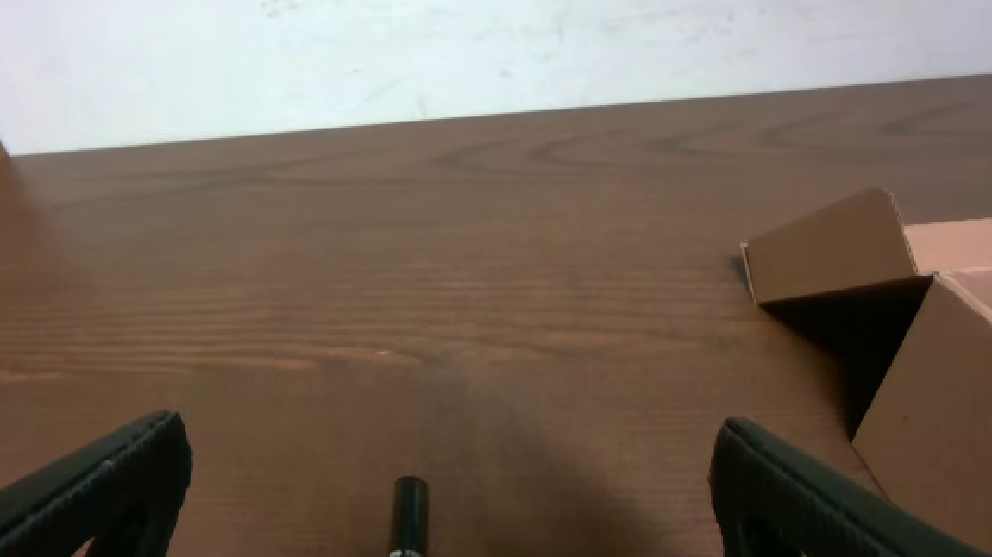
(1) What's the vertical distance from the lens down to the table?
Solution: The camera is at 240 mm.
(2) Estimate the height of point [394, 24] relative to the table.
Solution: It's 105 mm up.
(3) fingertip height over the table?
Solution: The drop is 157 mm.
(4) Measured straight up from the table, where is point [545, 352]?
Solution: Its height is 0 mm.
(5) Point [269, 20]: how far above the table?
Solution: Its height is 121 mm.
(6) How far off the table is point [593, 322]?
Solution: Its height is 0 mm.
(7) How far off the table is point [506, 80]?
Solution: It's 40 mm up.
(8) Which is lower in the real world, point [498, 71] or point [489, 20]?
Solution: It's point [498, 71].
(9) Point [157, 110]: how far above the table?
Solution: Its height is 40 mm.
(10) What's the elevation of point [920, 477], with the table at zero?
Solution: It's 23 mm up.
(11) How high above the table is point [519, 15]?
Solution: Its height is 102 mm.
